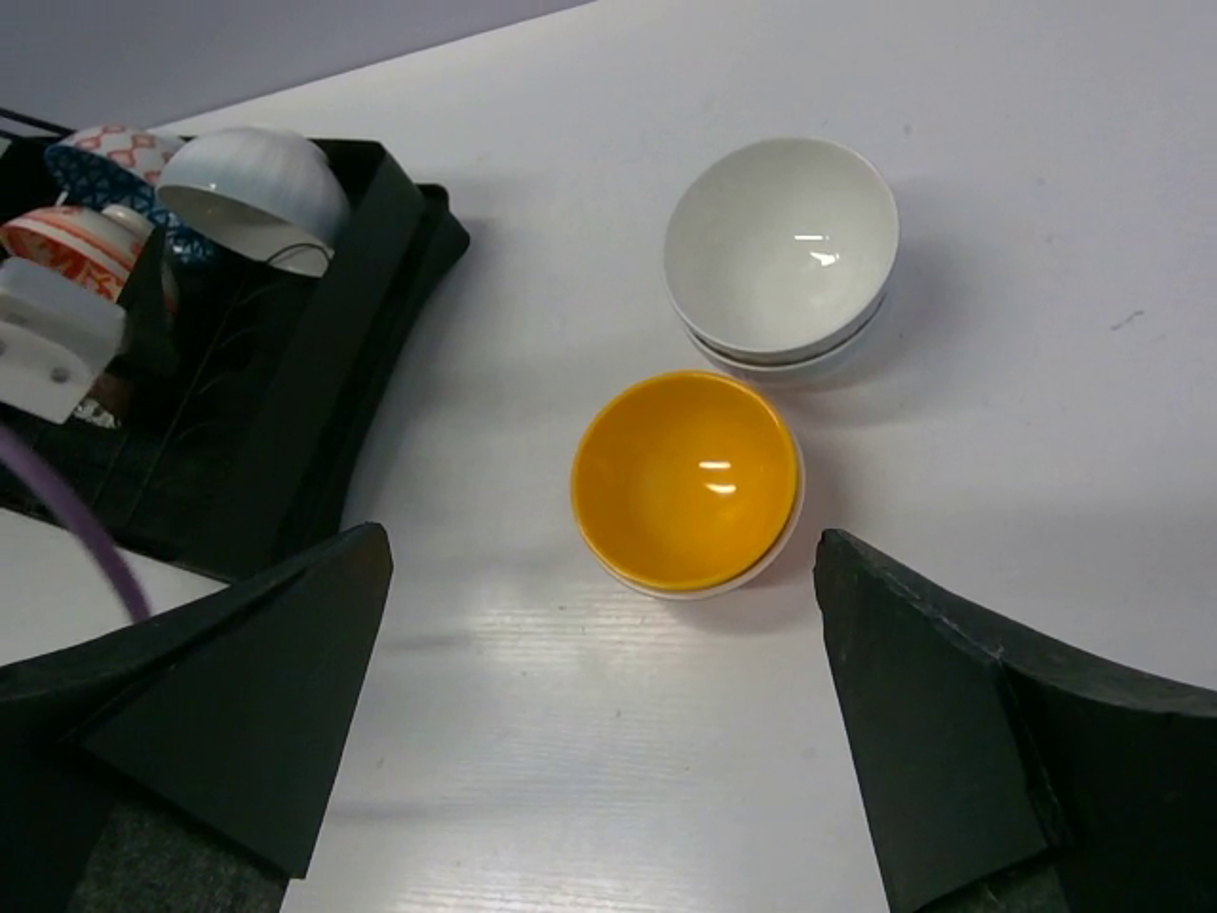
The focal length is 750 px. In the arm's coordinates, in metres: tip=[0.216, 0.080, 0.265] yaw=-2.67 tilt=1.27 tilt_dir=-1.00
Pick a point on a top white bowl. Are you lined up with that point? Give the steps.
Top white bowl: pixel (784, 236)
Going straight down, the gripper lands at: (777, 672)
Error right in the image ~ 0.027 m
Error up in the image ~ 0.229 m
Image right, in the arm's axes = (cos(yaw), sin(yaw)) = (cos(-2.67), sin(-2.67)) = (-0.891, -0.454)
Image up, in the arm's axes = (-sin(yaw), cos(yaw)) = (0.454, -0.891)
Move = error right * image right + error up * image up = 0.027 * (-0.891, -0.454) + 0.229 * (0.454, -0.891) = (0.080, -0.216) m
Goal = tip + move = (0.216, 0.080) + (0.080, -0.216) = (0.296, -0.136) m
Distance to move = sqrt(0.080**2 + (-0.216)**2) = 0.230 m
Lined up (within 0.02 m)? 0.230 >= 0.02, so no
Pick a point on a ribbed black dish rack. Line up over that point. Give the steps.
Ribbed black dish rack: pixel (318, 343)
Going straight down, the gripper lands at: (777, 672)
Error right in the image ~ -0.245 m
Error up in the image ~ 0.185 m
Image right, in the arm's axes = (cos(yaw), sin(yaw)) = (cos(-2.67), sin(-2.67)) = (-0.891, -0.454)
Image up, in the arm's axes = (-sin(yaw), cos(yaw)) = (0.454, -0.891)
Move = error right * image right + error up * image up = -0.245 * (-0.891, -0.454) + 0.185 * (0.454, -0.891) = (0.302, -0.054) m
Goal = tip + move = (0.216, 0.080) + (0.302, -0.054) = (0.518, 0.026) m
Distance to move = sqrt(0.302**2 + (-0.054)**2) = 0.307 m
Already lined up (within 0.02 m)? 0.307 >= 0.02, so no
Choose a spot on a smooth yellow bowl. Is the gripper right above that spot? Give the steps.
Smooth yellow bowl: pixel (687, 465)
Going straight down, the gripper lands at: (777, 672)
Error right in the image ~ -0.036 m
Error up in the image ~ 0.106 m
Image right, in the arm's axes = (cos(yaw), sin(yaw)) = (cos(-2.67), sin(-2.67)) = (-0.891, -0.454)
Image up, in the arm's axes = (-sin(yaw), cos(yaw)) = (0.454, -0.891)
Move = error right * image right + error up * image up = -0.036 * (-0.891, -0.454) + 0.106 * (0.454, -0.891) = (0.080, -0.078) m
Goal = tip + move = (0.216, 0.080) + (0.080, -0.078) = (0.296, 0.002) m
Distance to move = sqrt(0.080**2 + (-0.078)**2) = 0.112 m
Lined up (within 0.02 m)? 0.112 >= 0.02, so no
